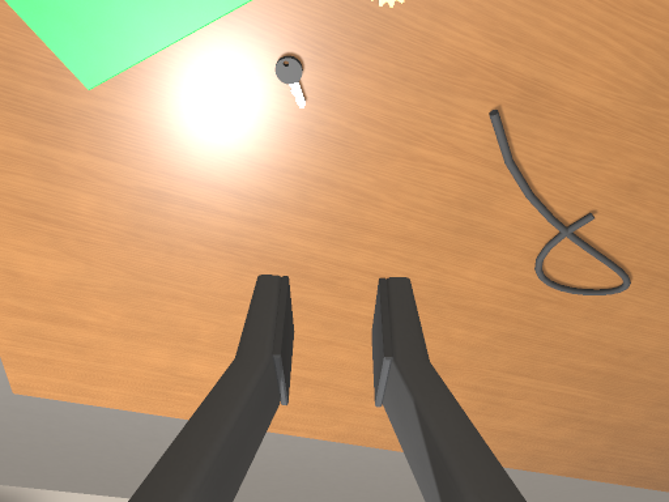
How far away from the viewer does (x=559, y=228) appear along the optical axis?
405 millimetres

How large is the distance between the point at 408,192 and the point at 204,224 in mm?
186

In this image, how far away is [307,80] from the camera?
0.31 m

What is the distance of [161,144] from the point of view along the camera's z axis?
0.35 metres

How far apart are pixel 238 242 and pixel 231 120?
0.433 ft

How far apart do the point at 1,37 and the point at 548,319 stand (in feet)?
1.83

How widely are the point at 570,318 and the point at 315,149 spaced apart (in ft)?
1.19

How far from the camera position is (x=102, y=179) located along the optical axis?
1.247 feet

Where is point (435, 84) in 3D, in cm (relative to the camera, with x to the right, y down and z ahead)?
(7.0, -11.5, 31.4)

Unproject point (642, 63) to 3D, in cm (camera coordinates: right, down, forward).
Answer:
(20.3, -12.4, 30.1)

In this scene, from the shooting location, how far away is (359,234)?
0.42 m

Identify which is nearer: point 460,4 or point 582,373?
point 460,4

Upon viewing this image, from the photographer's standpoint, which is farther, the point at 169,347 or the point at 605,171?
the point at 169,347

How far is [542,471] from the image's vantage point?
919 mm

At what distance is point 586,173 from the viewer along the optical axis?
14.48 inches

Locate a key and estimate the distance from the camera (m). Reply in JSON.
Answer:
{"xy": [292, 76], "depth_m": 0.307}

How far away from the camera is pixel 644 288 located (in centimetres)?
47.7

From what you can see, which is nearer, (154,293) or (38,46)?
(38,46)
